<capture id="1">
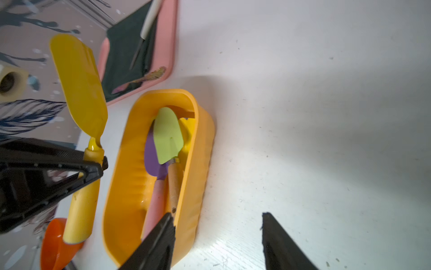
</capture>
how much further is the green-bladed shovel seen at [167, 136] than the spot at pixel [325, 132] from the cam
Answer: around 8.0cm
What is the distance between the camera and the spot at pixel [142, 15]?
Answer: around 44.1cm
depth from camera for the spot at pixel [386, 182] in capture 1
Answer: around 14.5cm
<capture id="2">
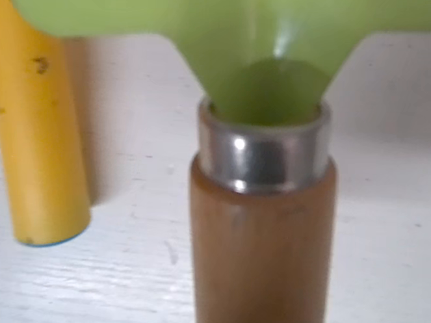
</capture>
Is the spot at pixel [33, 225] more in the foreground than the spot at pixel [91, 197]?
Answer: yes
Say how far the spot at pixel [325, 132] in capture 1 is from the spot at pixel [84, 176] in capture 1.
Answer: around 25.7cm
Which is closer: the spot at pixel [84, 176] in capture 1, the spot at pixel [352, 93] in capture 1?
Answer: the spot at pixel [84, 176] in capture 1
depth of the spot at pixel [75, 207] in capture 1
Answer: around 15.2cm
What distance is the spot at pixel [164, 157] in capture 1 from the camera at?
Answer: around 25.1cm
